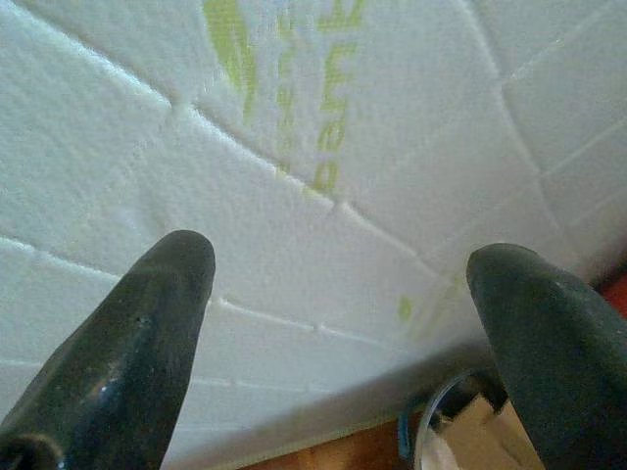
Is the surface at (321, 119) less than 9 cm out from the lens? No
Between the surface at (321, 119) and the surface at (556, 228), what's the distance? Approx. 26.8 cm
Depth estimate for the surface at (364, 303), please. Approx. 34.4 cm
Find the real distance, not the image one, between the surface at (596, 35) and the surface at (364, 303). Approx. 23.9 cm
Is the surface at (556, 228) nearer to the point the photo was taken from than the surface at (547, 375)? No
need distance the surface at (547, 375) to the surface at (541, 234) Approx. 31.9 cm
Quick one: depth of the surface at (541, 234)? Approx. 34.5 cm
